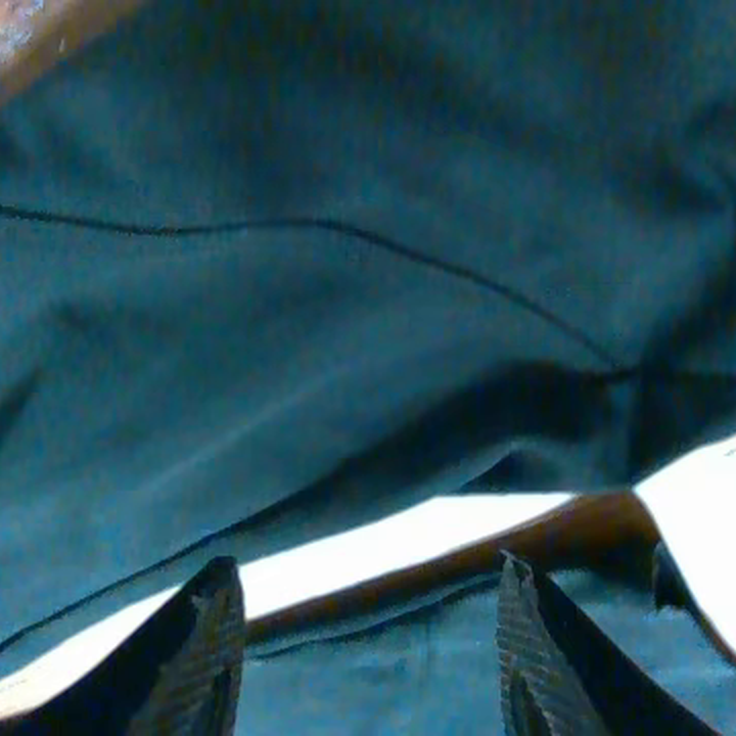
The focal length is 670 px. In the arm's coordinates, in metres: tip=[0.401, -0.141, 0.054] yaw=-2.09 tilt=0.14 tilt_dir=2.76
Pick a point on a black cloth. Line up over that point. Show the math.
Black cloth: pixel (362, 256)
Going straight down, the gripper lands at: (367, 366)
Gap right in the image: about -0.001 m
Gap up in the image: about 0.027 m
Image right, in the arm's axes = (cos(yaw), sin(yaw)) = (cos(-2.09), sin(-2.09)) = (-0.496, -0.868)
Image up, in the arm's axes = (-sin(yaw), cos(yaw)) = (0.868, -0.496)
Move = gap right * image right + gap up * image up = -0.001 * (-0.496, -0.868) + 0.027 * (0.868, -0.496) = (0.024, -0.013) m
Goal = tip + move = (0.401, -0.141) + (0.024, -0.013) = (0.425, -0.154) m
Length of the move = sqrt(0.024^2 + (-0.013)^2) = 0.027 m
Lined up to begin with (within 0.02 m)? 0.027 >= 0.02, so no
